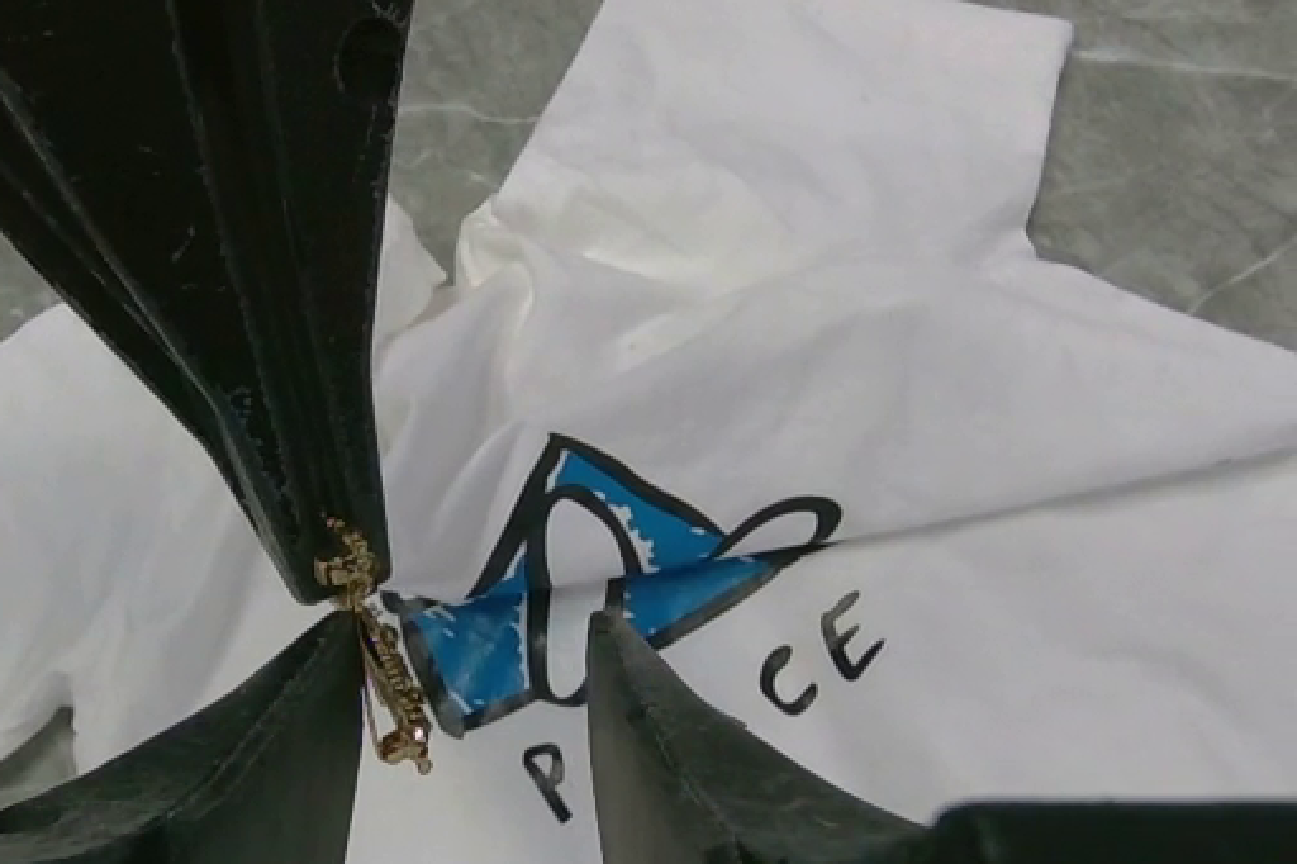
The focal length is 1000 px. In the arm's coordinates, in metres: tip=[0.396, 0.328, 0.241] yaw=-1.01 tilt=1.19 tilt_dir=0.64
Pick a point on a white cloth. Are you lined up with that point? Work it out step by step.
White cloth: at (756, 282)
Going straight down, the gripper lands at: (620, 750)
Gap right in the image ≈ 0.059 m
Gap up in the image ≈ 0.169 m
Image right, in the arm's axes = (cos(yaw), sin(yaw)) = (cos(-1.01), sin(-1.01)) = (0.532, -0.847)
Image up, in the arm's axes = (-sin(yaw), cos(yaw)) = (0.847, 0.532)
Move = gap right × image right + gap up × image up = 0.059 × (0.532, -0.847) + 0.169 × (0.847, 0.532) = (0.175, 0.040) m
Target = tip + move = (0.396, 0.328) + (0.175, 0.040) = (0.571, 0.368) m
Distance to move = √(0.175² + 0.040²) = 0.180 m
Lined up (within 0.02 m)? 0.180 ≥ 0.02, so no
